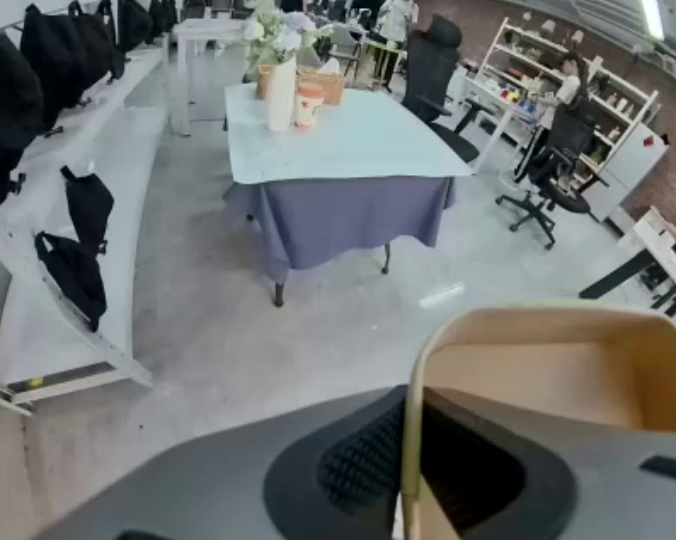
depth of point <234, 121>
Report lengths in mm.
Its depth is about 667 mm.
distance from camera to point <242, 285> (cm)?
Approximately 115.4 cm.
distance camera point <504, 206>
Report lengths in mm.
Depth: 2043 mm.
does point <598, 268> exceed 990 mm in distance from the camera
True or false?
True.
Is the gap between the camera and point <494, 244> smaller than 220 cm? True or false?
True.
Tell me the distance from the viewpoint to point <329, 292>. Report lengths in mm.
That's 1198 mm.
